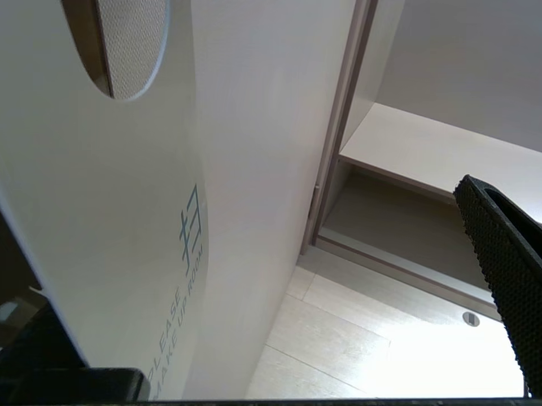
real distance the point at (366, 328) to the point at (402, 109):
2.7 ft
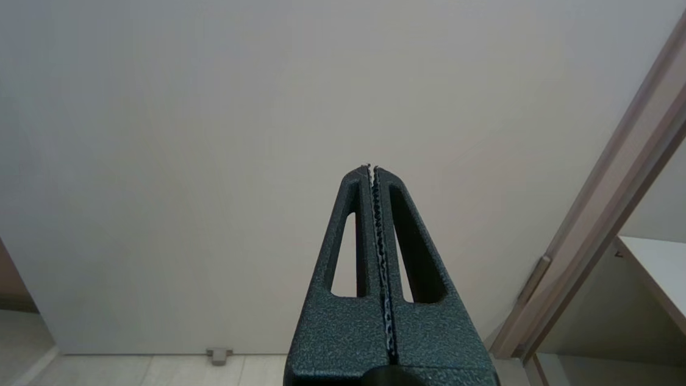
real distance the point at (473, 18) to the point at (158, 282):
2.1 ft
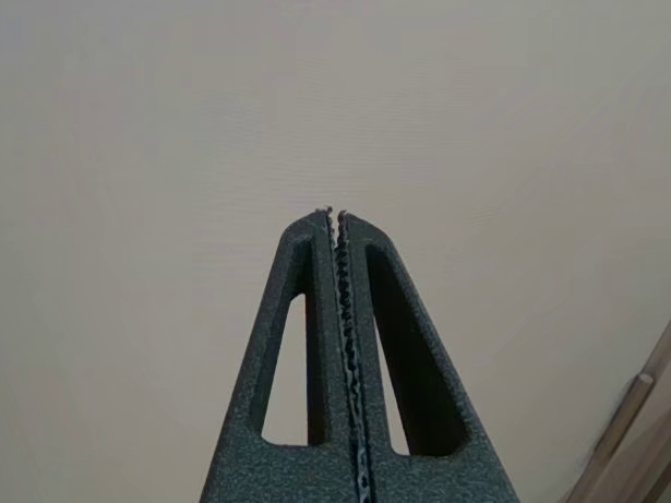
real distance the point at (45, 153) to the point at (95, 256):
0.3 ft
